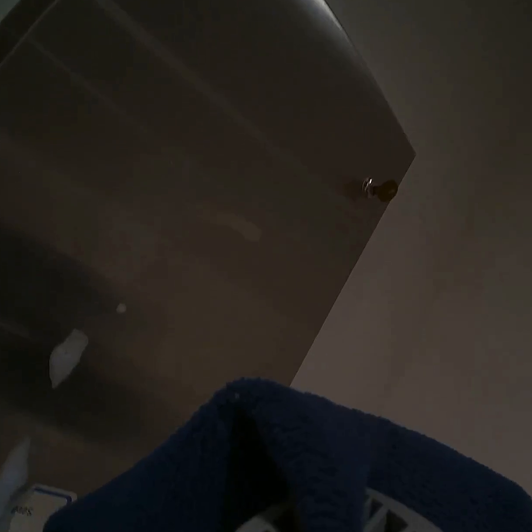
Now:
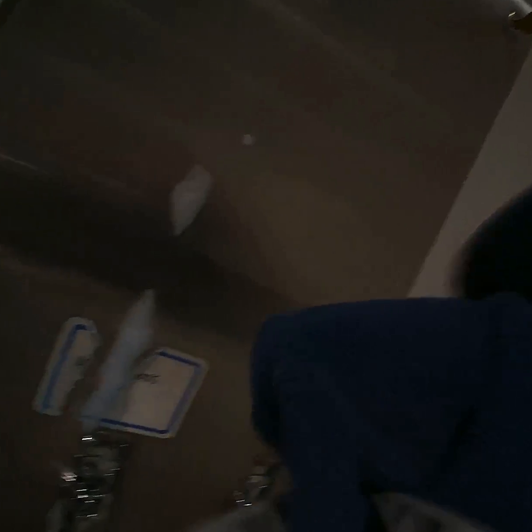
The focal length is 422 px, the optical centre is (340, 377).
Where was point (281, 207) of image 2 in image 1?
[152, 359]
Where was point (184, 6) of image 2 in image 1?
[65, 194]
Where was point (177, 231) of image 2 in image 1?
[55, 385]
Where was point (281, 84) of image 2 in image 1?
[153, 259]
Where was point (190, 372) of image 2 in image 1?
[60, 503]
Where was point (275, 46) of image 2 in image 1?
[149, 228]
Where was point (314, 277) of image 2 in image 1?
[183, 412]
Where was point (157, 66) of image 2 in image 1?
[39, 249]
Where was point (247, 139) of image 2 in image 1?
[121, 306]
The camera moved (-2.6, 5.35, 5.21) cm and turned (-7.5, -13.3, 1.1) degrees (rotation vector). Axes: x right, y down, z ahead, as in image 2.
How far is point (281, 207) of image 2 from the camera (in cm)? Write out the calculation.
Same point in image 1: (152, 359)
Lens distortion: small
With the camera's turn undone = (152, 359) rotated by (7.5, 13.3, -1.1) degrees = (258, 309)
Shift in y = 309 − 207 = 102 px
Pixels from centre = 309 − 377 = -68 px
Depth = (focal length × move down − pixels from centre × move ahead) / shift = (422 × 5.35 − (-68) × 5.21) / 102 = (2257.7 − (-354.28)) / 102 = 2611.98 / 102 = 25.6 cm
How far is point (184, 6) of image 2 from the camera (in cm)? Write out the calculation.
Same point in image 1: (65, 194)
Lens distortion: too large to triangulate
Depth by eye ≈ 17.5 cm
